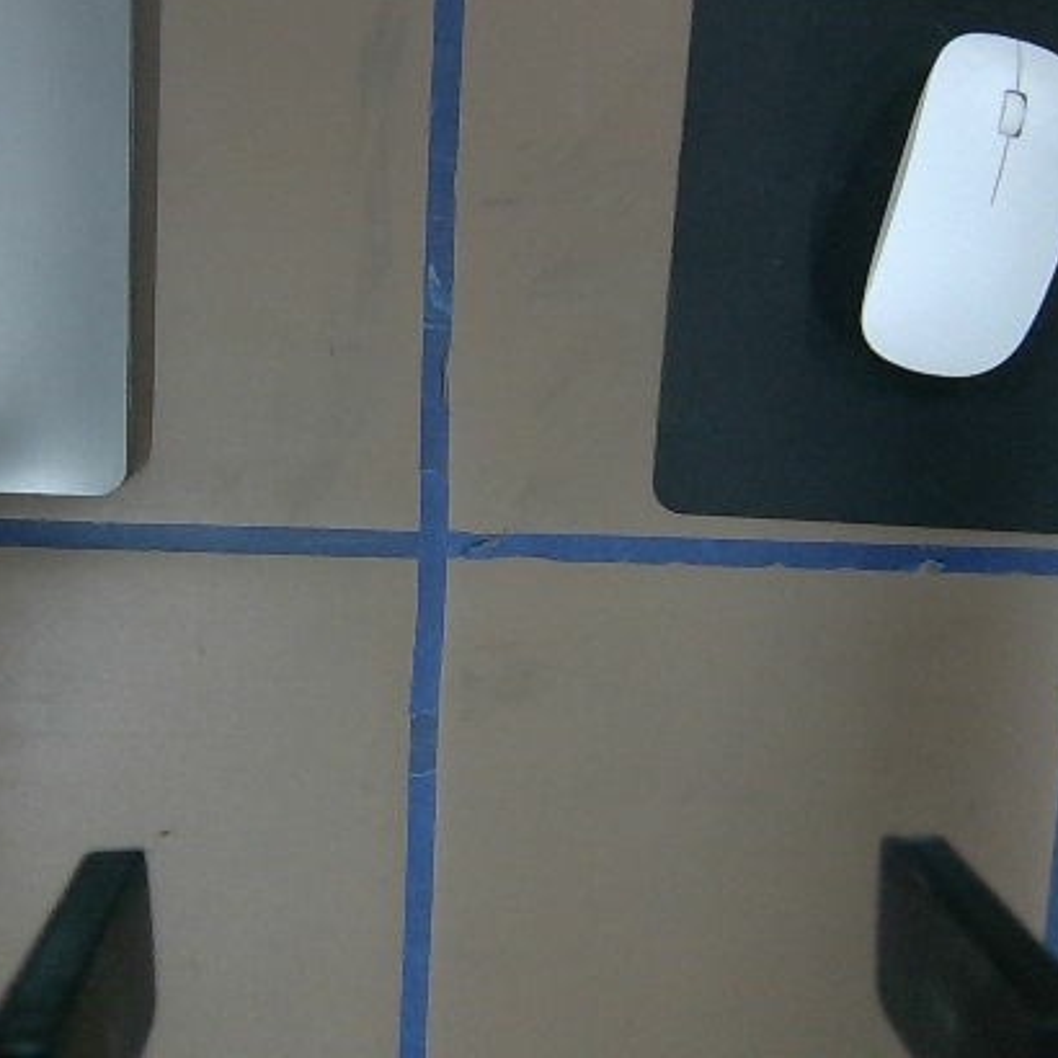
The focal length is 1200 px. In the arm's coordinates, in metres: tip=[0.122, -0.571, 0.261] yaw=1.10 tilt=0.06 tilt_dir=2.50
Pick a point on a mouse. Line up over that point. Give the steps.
Mouse: at (976, 218)
Spot straight below the gripper: (447, 561)
Gap right in the image ≈ 0.175 m
Gap up in the image ≈ 0.114 m
Image right, in the arm's axes = (cos(yaw), sin(yaw)) = (cos(1.10), sin(1.10)) = (0.454, 0.891)
Image up, in the arm's axes = (-sin(yaw), cos(yaw)) = (-0.891, 0.454)
Move = gap right · image right + gap up · image up = 0.175 · (0.454, 0.891) + 0.114 · (-0.891, 0.454) = (-0.022, 0.208) m
New position = tip + move = (0.122, -0.571) + (-0.022, 0.208) = (0.100, -0.363) m
Length of the move = √((-0.022)² + 0.208²) = 0.209 m
Already lined up (within 0.02 m)? 0.209 ≥ 0.02, so no
